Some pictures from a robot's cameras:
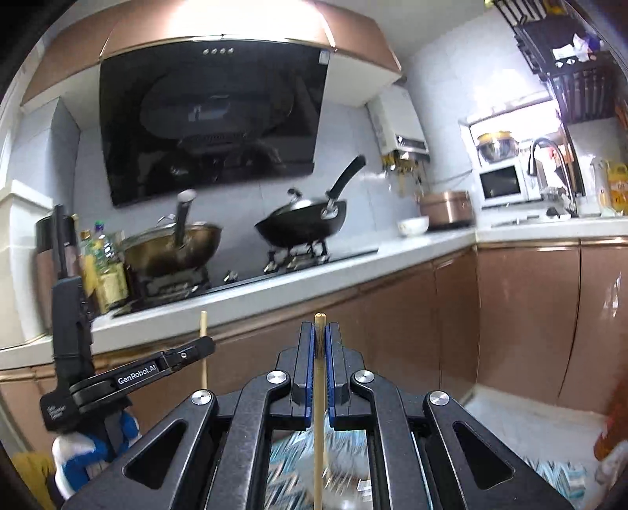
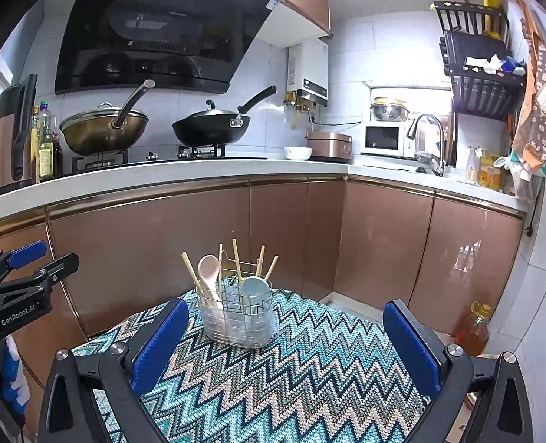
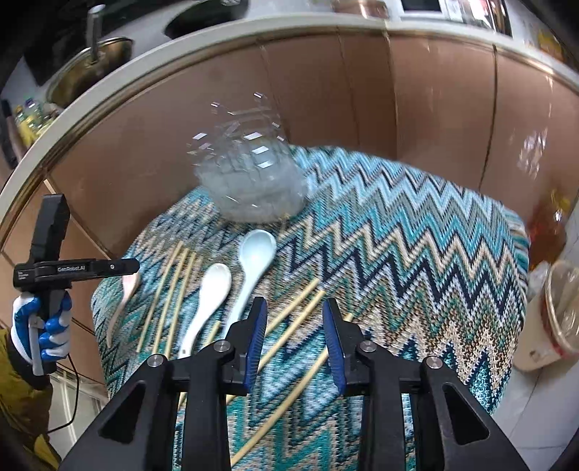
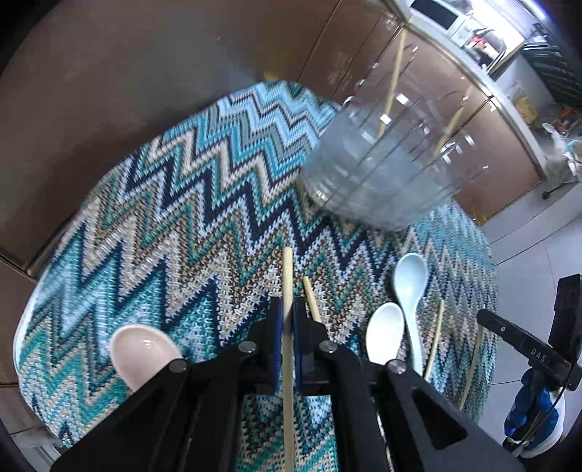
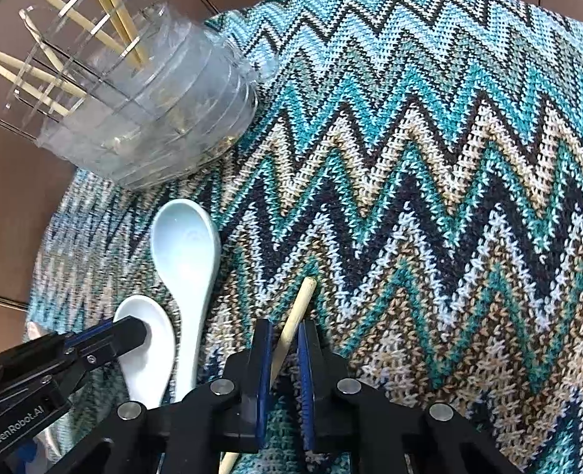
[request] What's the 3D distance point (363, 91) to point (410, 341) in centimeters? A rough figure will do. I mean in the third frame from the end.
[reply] 81 centimeters
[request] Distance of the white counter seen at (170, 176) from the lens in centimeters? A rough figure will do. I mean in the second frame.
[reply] 49 centimeters
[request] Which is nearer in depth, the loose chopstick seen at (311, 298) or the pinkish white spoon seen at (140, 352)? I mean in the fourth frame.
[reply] The pinkish white spoon
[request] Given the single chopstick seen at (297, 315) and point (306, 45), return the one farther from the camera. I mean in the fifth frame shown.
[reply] Point (306, 45)
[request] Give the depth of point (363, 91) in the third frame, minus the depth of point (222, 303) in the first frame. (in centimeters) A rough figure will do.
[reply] 24 centimeters
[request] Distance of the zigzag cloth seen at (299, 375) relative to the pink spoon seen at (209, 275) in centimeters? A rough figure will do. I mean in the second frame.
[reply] 25 centimeters
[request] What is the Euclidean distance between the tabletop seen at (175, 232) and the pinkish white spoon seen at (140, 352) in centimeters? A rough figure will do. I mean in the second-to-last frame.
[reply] 9 centimeters
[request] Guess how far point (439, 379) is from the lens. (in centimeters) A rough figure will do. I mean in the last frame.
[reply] 9 centimeters
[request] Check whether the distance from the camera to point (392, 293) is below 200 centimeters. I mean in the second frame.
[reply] Yes
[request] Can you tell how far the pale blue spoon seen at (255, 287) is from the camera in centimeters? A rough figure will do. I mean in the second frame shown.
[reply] 38 centimeters
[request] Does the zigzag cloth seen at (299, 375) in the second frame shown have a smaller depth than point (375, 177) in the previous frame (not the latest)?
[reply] No
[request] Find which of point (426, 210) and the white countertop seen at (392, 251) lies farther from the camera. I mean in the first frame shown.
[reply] Point (426, 210)
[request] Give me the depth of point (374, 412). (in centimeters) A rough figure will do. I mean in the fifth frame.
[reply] 7 centimeters
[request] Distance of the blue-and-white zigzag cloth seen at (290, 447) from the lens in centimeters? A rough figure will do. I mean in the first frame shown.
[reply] 41 centimeters
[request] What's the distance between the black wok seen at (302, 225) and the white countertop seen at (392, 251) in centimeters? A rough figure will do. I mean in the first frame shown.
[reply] 27 centimeters
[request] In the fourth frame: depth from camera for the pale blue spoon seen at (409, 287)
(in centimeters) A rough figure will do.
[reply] 20 centimeters
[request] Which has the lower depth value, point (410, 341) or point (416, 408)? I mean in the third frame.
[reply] Point (416, 408)
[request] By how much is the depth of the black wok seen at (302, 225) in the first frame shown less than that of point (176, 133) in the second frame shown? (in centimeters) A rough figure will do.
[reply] 11 centimeters
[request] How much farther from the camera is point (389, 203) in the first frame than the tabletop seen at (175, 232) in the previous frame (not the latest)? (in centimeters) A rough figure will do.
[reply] 120 centimeters
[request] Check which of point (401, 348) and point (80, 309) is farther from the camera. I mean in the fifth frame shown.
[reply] Point (80, 309)
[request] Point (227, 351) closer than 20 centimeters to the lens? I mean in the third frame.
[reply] Yes
